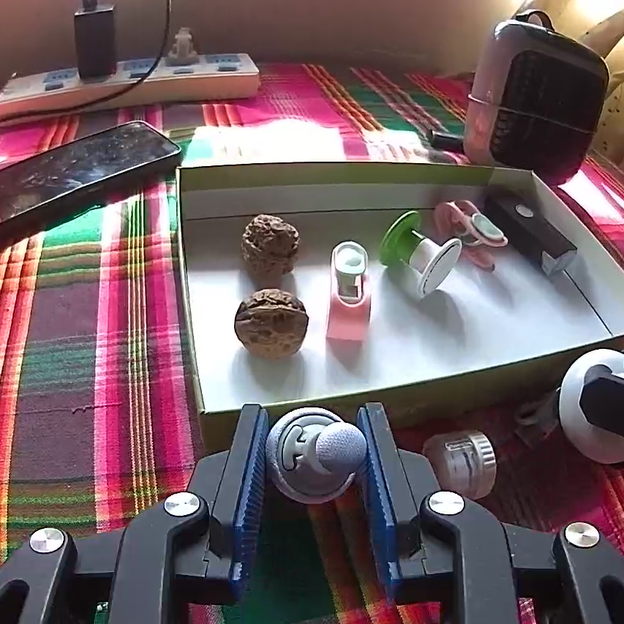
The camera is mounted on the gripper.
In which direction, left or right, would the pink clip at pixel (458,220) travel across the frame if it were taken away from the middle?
right
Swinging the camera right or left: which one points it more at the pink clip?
right
